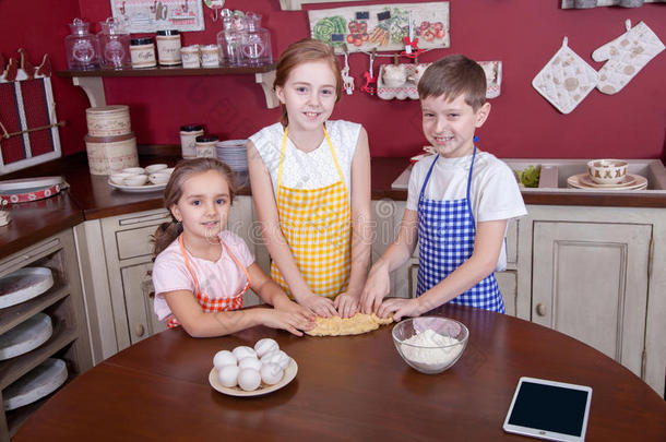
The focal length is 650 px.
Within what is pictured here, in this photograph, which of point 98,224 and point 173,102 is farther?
point 173,102

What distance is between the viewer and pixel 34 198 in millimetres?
2422

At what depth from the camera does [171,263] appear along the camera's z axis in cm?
158

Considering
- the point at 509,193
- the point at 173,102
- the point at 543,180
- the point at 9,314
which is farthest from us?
the point at 173,102

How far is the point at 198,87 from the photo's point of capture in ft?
10.0

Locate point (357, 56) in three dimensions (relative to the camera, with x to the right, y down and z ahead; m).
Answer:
(0.10, -0.70, 2.80)

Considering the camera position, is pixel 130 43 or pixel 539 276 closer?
pixel 539 276

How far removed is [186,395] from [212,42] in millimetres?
2133

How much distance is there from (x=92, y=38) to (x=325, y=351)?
2.24 m

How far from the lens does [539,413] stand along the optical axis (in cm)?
107

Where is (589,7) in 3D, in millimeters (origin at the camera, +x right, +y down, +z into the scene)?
(957, -800, 2447)

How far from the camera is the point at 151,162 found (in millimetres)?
3025

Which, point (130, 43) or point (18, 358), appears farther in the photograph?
point (130, 43)

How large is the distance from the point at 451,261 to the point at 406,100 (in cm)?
124

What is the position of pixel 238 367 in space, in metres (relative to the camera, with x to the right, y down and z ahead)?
(-0.17, 0.27, 1.19)

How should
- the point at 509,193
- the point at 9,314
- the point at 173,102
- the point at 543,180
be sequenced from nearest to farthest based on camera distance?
1. the point at 509,193
2. the point at 9,314
3. the point at 543,180
4. the point at 173,102

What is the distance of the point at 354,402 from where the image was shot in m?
1.12

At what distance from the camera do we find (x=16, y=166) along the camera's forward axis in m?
2.72

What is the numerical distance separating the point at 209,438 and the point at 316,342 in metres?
0.36

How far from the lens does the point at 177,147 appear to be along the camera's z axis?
3.16 m

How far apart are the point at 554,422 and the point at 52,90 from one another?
2.61m

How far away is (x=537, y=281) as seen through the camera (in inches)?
91.8

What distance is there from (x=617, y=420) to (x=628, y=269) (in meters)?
1.32
